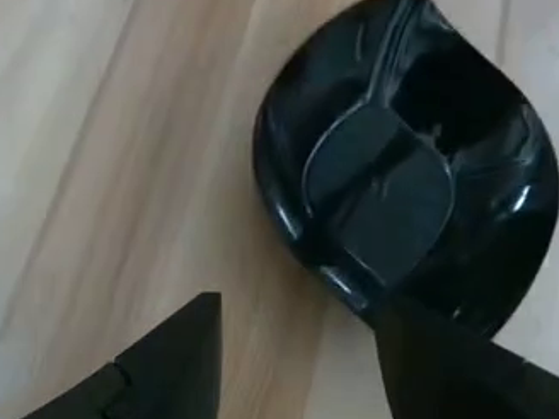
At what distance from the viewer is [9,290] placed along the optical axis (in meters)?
0.126

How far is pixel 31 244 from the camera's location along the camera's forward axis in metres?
0.131

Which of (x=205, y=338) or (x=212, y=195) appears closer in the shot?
(x=205, y=338)

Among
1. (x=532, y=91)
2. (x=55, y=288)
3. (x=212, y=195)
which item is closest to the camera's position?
(x=55, y=288)

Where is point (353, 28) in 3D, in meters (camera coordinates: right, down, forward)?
(0.020, -0.049, 0.153)

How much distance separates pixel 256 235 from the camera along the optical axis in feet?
0.495

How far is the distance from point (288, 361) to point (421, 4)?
106mm

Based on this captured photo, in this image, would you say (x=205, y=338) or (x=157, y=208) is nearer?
(x=205, y=338)

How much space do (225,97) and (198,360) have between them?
9.9cm

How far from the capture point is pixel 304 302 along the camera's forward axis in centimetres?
15.0

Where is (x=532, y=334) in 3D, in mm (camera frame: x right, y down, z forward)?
(77, 38, 170)

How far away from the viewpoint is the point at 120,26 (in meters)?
0.157

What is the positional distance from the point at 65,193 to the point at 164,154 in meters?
0.028

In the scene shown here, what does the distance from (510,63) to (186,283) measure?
0.142m

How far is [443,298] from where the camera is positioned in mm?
150

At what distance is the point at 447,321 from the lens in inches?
3.62

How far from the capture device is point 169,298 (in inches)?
5.44
